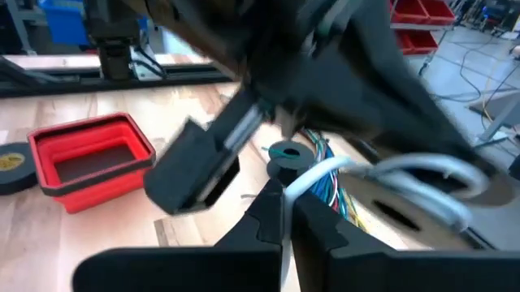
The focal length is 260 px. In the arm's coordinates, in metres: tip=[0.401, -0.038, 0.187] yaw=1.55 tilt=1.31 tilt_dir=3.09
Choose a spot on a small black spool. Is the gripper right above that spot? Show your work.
Small black spool: at (289, 163)
Going straight down, the gripper lands: below the image
Error right in the image ≈ 0.045 m
Error up in the image ≈ 0.208 m
Image right, in the arm's axes = (cos(yaw), sin(yaw)) = (cos(1.55), sin(1.55)) = (0.021, 1.000)
Image up, in the arm's axes = (-sin(yaw), cos(yaw)) = (-1.000, 0.021)
Move = error right × image right + error up × image up = 0.045 × (0.021, 1.000) + 0.208 × (-1.000, 0.021) = (-0.207, 0.049) m
New position = tip + move = (0.401, -0.038) + (-0.207, 0.049) = (0.194, 0.011) m
Distance to move = √((-0.207)² + 0.049²) = 0.213 m
Lined up (within 0.02 m)? 0.213 ≥ 0.02, so no
